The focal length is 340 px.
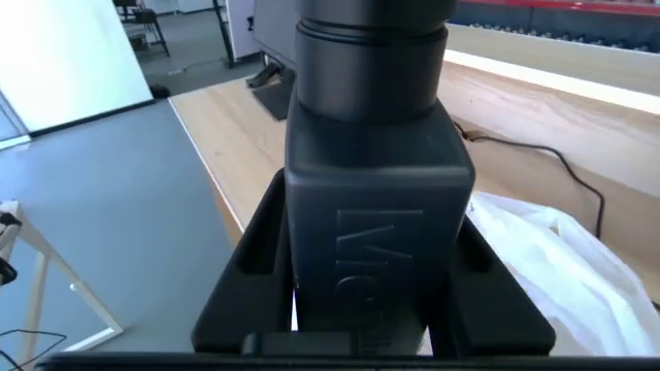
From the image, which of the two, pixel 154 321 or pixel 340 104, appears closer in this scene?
pixel 340 104

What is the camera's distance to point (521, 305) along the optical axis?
7.3cm

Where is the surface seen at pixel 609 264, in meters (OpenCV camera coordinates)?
(0.227, 0.062, 0.270)

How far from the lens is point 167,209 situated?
1.943 metres

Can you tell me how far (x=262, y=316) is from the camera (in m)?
0.069

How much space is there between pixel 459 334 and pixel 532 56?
21.17 inches

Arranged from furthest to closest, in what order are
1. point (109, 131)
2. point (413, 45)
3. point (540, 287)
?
point (109, 131) → point (540, 287) → point (413, 45)

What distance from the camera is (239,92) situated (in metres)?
0.935

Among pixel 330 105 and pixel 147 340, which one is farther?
pixel 147 340

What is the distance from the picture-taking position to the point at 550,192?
50.4 cm

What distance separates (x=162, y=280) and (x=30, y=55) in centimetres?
207.7

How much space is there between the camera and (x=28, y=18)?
7.568 feet

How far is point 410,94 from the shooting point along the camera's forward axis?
0.068 m

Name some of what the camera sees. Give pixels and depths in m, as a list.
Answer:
- bag (562,253): 0.295 m
- bottle (376,175): 0.062 m

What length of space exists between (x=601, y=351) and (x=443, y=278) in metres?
0.276

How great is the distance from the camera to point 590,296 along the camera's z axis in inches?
10.90

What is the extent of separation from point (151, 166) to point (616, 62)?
2.445 meters

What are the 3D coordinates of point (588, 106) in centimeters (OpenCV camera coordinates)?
(38.3, -11.9, 49.4)
